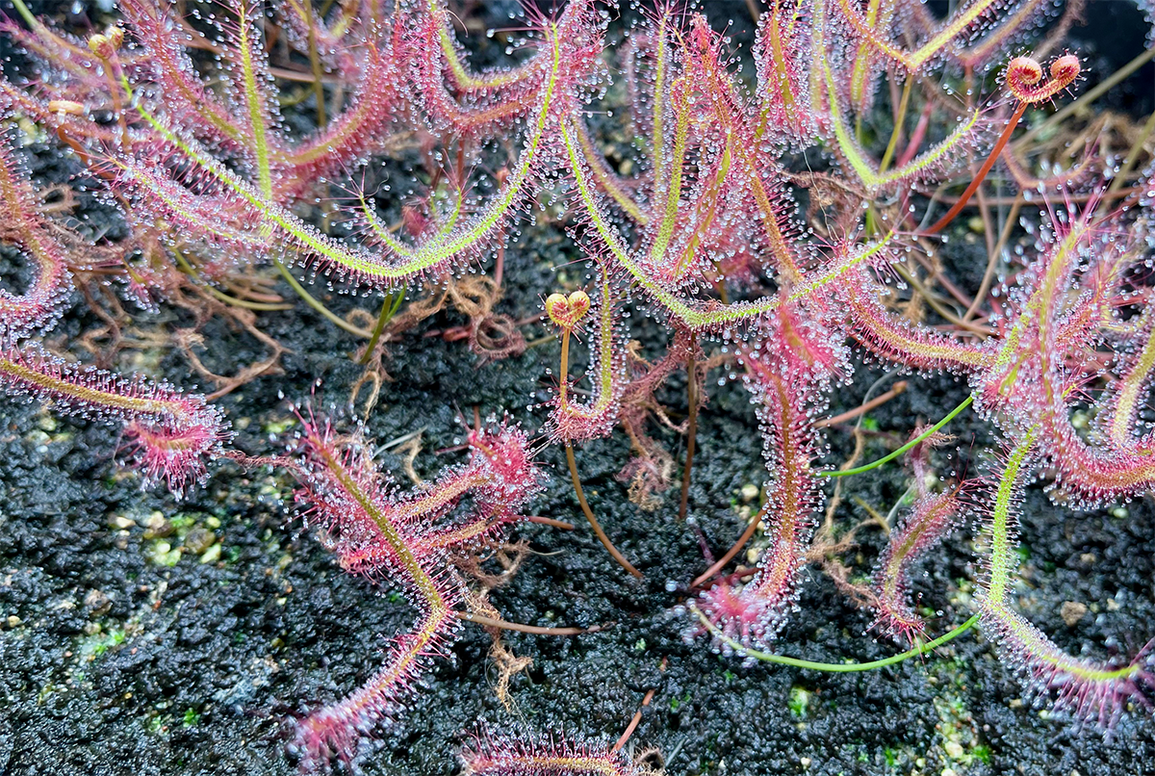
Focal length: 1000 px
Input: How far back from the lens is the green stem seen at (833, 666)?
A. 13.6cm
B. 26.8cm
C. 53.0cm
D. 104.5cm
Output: A
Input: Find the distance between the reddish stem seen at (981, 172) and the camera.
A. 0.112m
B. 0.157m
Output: B
